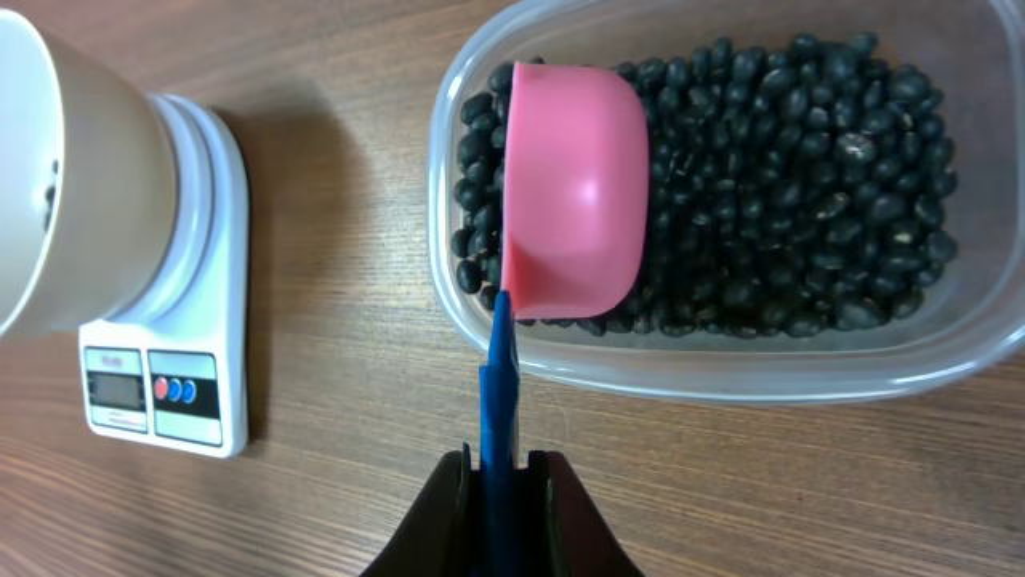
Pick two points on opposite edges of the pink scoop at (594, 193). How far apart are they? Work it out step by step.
Real span ≈ 3.7 cm
Opposite edges: (505, 190), (648, 195)
Span in the image = √((648 - 505)² + (195 - 190)²) = 143 px
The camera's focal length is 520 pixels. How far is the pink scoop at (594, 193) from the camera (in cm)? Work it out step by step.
Distance from the camera = focal length · real span / span in the image = 520 · 3.7 / 143 = 13.5 cm
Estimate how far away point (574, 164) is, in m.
0.126
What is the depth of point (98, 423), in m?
0.352
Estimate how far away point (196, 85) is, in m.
0.346
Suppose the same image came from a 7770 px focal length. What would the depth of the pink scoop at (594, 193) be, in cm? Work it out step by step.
Distance from the camera = focal length · real span / span in the image = 7770 · 3.7 / 143 = 201.0 cm
